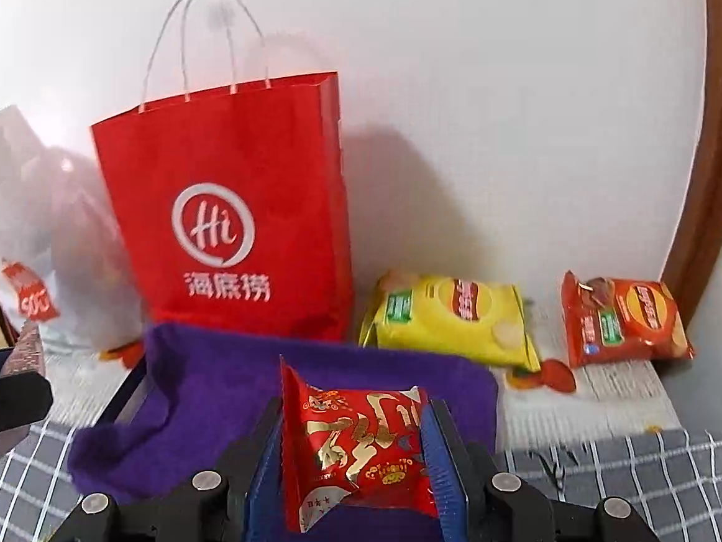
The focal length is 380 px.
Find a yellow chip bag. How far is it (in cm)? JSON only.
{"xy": [475, 321], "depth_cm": 38.3}
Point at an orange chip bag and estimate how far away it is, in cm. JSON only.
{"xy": [613, 318], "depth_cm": 37.2}
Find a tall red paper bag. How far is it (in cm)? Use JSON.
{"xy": [226, 189], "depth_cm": 29.7}
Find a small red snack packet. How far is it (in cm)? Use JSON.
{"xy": [350, 447], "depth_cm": 11.2}
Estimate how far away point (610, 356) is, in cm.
36.6
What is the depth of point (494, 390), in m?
0.333
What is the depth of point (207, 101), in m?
0.249
